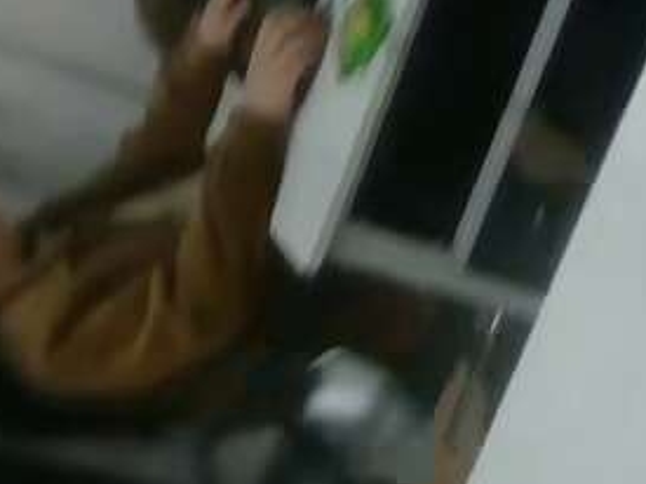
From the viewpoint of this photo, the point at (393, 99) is 6.1 feet away.
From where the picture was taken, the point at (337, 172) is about 6.0 feet away.
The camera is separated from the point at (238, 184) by 6.7 feet.
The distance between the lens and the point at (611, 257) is 2.6 feet.
